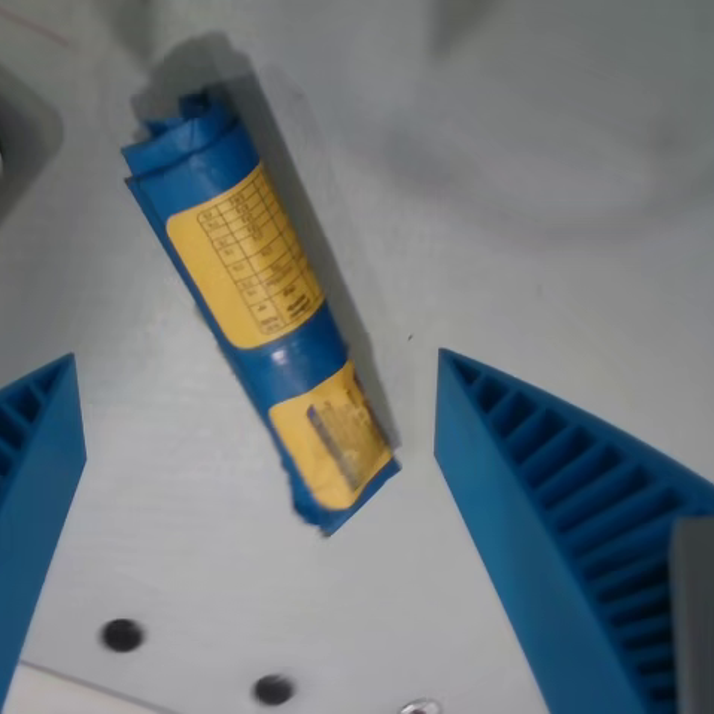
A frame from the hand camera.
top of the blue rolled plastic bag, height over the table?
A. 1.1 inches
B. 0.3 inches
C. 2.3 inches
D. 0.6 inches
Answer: A.
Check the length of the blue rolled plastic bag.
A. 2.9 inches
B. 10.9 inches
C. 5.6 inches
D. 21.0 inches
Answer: C.
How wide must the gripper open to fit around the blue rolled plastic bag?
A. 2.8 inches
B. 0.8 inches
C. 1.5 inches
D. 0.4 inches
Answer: C.
